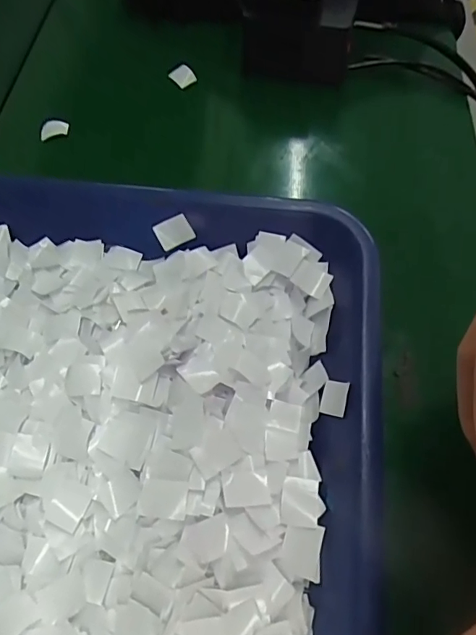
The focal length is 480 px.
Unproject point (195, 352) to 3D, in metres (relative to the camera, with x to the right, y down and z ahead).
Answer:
(-0.021, 0.017, 0.233)

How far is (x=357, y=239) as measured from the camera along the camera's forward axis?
24.7 centimetres

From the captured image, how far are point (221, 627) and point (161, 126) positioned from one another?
466 mm

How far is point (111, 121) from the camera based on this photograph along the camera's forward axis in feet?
1.72

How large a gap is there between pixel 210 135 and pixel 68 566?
0.42 metres

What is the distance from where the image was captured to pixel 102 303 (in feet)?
0.82

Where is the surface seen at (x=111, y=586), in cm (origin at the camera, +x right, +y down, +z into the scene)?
(-5.0, 10.7, 19.0)

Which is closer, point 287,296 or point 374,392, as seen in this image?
point 374,392

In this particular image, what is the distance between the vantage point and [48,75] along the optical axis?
0.49 m

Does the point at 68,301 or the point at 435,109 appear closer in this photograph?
the point at 68,301

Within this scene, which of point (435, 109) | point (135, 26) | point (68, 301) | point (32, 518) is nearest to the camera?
point (32, 518)

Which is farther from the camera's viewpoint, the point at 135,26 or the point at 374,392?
the point at 135,26

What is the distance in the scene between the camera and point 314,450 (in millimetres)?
216

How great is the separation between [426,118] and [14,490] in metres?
0.37

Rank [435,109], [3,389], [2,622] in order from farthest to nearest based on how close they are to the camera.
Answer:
[435,109]
[3,389]
[2,622]

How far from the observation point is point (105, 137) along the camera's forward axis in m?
0.55

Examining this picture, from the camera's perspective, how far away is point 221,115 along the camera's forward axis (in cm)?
45.9

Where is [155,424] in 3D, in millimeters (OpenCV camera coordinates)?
(-38, 49, 220)

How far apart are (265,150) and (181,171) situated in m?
0.12

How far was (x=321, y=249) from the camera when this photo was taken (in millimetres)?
260

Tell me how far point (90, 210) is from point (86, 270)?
3.5cm

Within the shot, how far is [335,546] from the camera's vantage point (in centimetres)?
18.9

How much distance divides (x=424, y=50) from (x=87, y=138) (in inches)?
14.53
